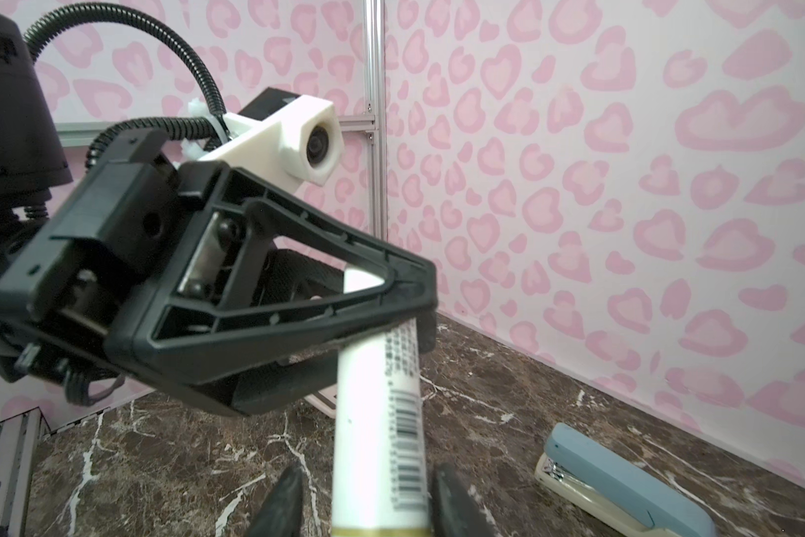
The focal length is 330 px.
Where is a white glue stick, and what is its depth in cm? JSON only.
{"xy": [378, 487], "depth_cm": 8.0}
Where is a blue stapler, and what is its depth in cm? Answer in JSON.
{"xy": [582, 471], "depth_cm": 35.6}
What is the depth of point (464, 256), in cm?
71.8
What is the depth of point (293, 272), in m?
0.148
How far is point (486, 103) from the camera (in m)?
0.606
